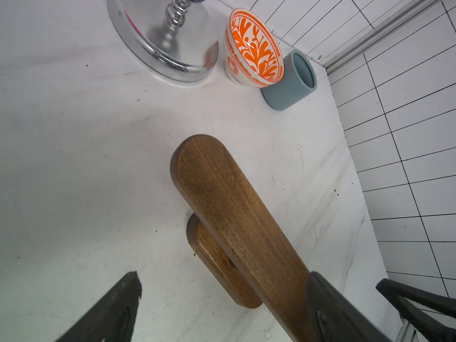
Q: which way in the cam pic up or down so the jaws face the orange bowl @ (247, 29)
A: up
Q: Looking at this photo, what's the depth of the orange bowl in centimetres?
A: 31.3 centimeters
Q: how far from the blue-grey cup are the gripper tips right now
Measure in centimetres.
A: 32.1 centimeters
Q: How far laterally do the gripper fingers have to travel to be aligned with the orange bowl in centimetres?
A: 4.8 centimeters to the right
